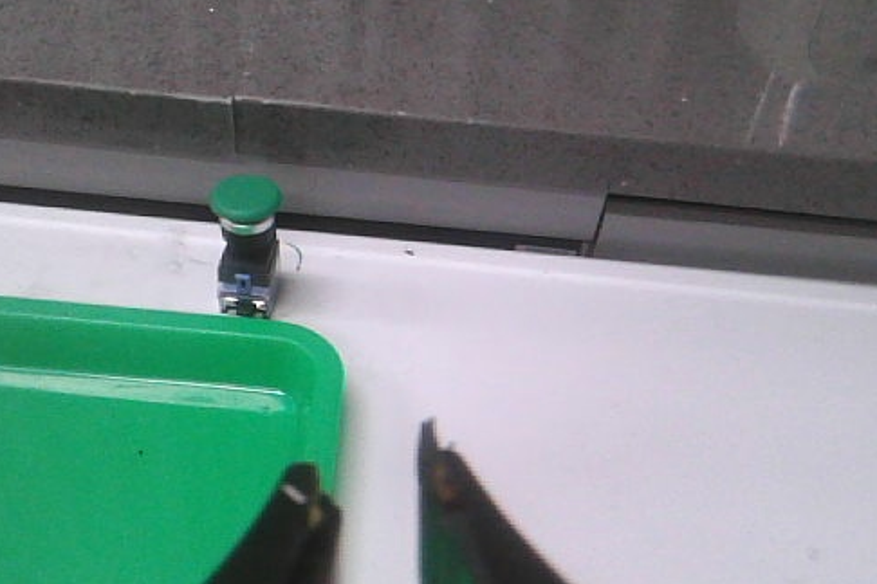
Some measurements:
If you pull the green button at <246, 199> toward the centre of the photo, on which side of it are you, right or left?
right
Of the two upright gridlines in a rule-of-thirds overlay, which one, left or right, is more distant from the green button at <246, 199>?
right
